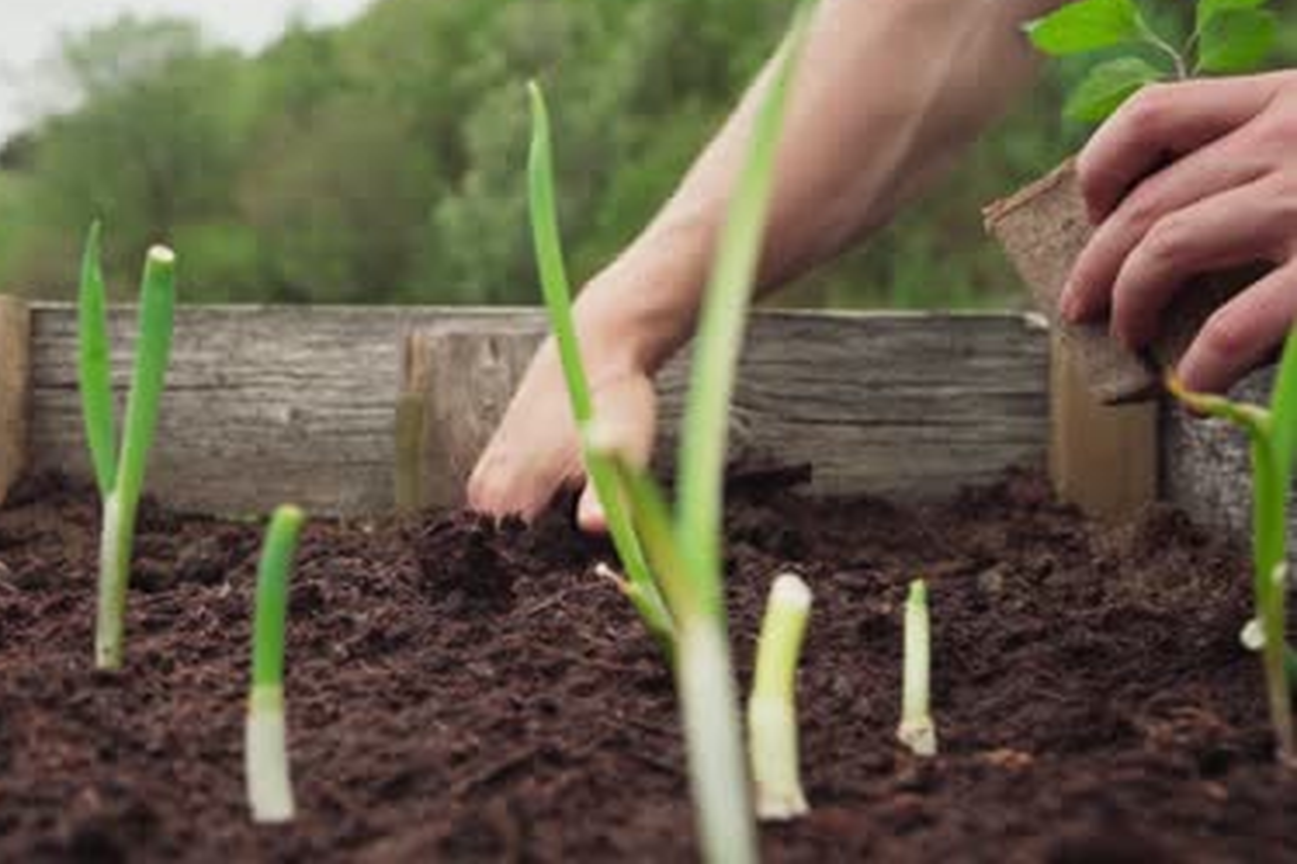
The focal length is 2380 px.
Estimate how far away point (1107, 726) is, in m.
0.737
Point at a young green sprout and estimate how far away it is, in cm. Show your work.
Location: (573, 369)
Endpoints: (532, 85), (671, 654)
Apparent size = √((671 − 532)² + (654 − 85)²) = 586 px
Physical size ≈ 19.1 cm
Distance from the camera = focal length × physical size / apparent size = 2380 × 19.1 / 586 = 77.6 cm
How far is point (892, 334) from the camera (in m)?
1.507
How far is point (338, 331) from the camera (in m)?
1.505
